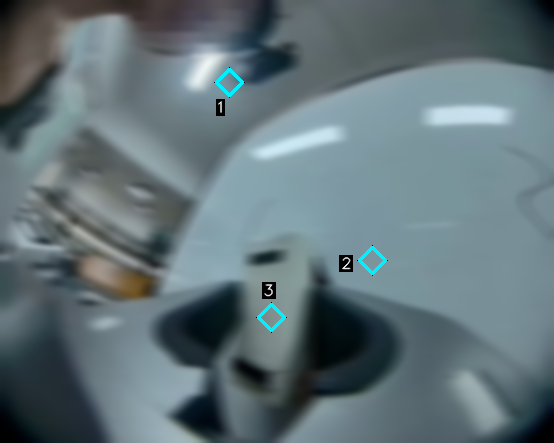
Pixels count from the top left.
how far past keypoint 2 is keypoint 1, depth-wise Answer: Depth difference is 116cm.
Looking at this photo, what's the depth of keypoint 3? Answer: 8cm or so.
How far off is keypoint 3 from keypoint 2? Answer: My estimate is 8cm.
